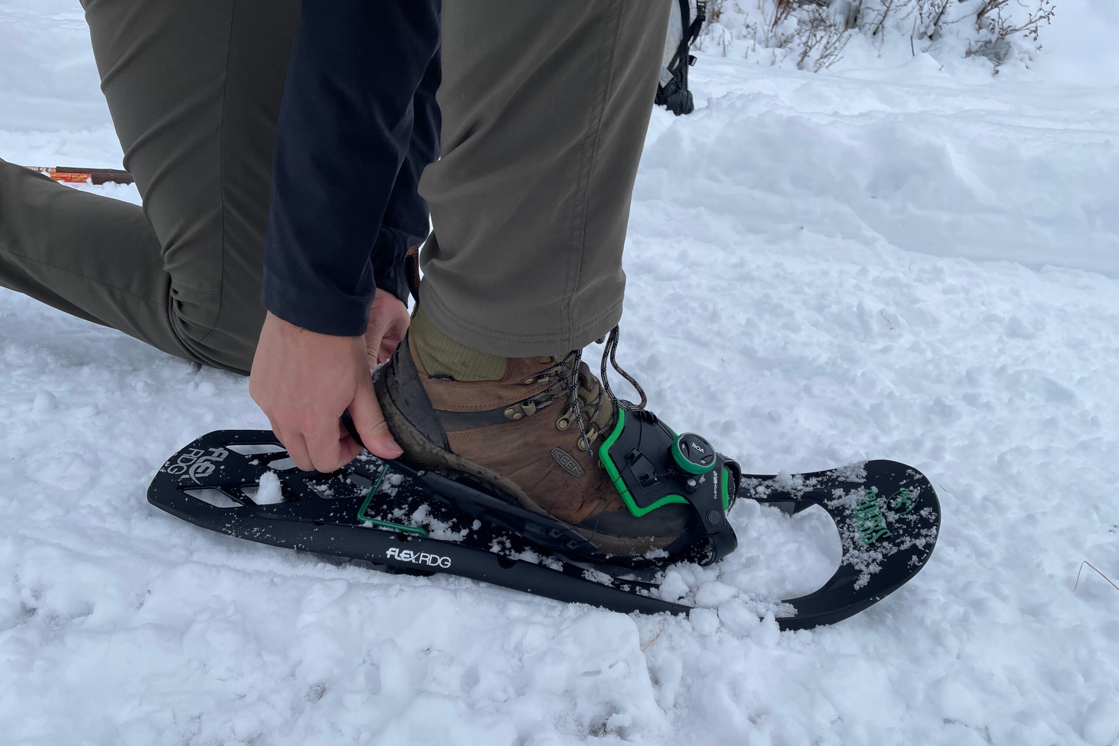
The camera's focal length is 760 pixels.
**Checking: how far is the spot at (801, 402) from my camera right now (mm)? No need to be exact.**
779 mm

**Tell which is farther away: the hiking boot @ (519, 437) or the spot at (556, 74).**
The hiking boot @ (519, 437)

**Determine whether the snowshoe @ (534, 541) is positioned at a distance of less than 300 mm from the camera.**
No

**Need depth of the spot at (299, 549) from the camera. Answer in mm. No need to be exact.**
579 mm

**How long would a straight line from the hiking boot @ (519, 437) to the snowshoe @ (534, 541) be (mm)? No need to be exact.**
87 mm

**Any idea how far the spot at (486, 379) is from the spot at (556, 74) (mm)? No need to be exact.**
211 mm

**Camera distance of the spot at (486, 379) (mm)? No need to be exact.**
533 mm

